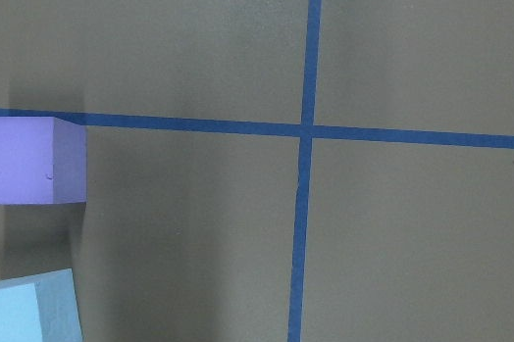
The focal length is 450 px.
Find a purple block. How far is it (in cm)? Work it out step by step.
Location: (24, 159)
Edges: (26, 117), (26, 204)
Size in the image = 204 − 117 = 87 px
Actual size ≈ 6.0 cm
Depth = focal length × actual size / size in the image = 450 × 6.0 / 87 = 31.0 cm
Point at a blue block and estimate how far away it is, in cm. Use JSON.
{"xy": [16, 326], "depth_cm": 30.4}
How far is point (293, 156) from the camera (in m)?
0.363
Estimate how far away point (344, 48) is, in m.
0.364
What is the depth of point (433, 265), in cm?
35.8
